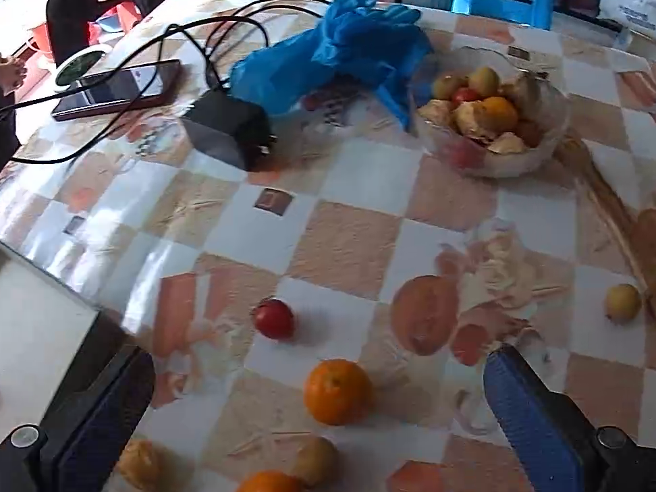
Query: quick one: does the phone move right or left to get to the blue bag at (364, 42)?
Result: right
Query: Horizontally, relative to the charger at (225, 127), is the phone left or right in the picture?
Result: left
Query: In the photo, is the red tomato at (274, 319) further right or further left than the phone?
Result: right
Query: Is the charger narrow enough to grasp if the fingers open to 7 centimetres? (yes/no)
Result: Yes
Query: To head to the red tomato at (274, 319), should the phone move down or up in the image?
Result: down
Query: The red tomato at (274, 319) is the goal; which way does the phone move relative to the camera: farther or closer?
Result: closer
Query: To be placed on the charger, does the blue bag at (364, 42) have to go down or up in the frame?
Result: down
